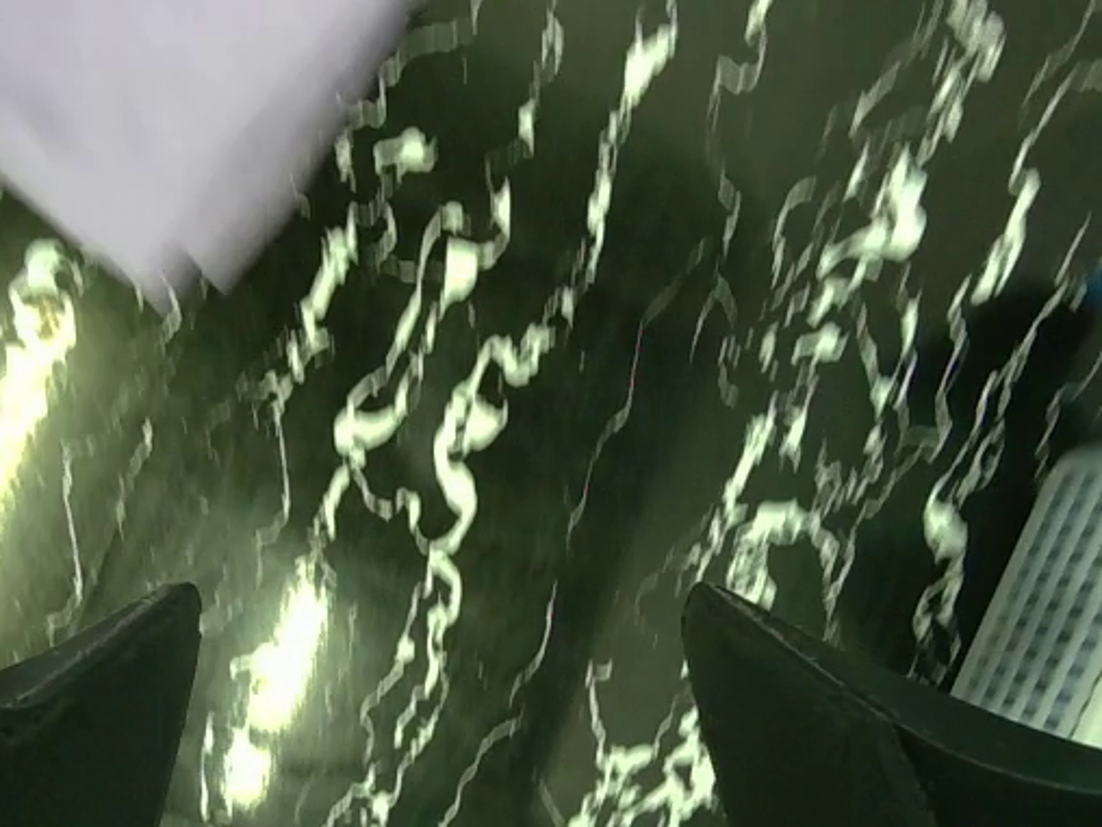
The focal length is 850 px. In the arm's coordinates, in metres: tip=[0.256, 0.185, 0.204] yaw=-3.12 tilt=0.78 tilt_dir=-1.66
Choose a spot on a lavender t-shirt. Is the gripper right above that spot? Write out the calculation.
Lavender t-shirt: at (118, 77)
Spot straight below the gripper: (394, 498)
Error right in the picture ≈ -0.095 m
Error up in the picture ≈ 0.152 m
Picture right, in the arm's axes = (cos(yaw), sin(yaw)) = (cos(-3.12), sin(-3.12)) = (-1.000, -0.022)
Picture up, in the arm's axes = (-sin(yaw), cos(yaw)) = (0.022, -1.000)
Move = error right · picture right + error up · picture up = -0.095 · (-1.000, -0.022) + 0.152 · (0.022, -1.000) = (0.098, -0.150) m
Goal = tip + move = (0.256, 0.185) + (0.098, -0.150) = (0.354, 0.035) m
Length of the move = √(0.098² + (-0.150)²) = 0.179 m
Lined up (within 0.02 m)? 0.179 ≥ 0.02, so no
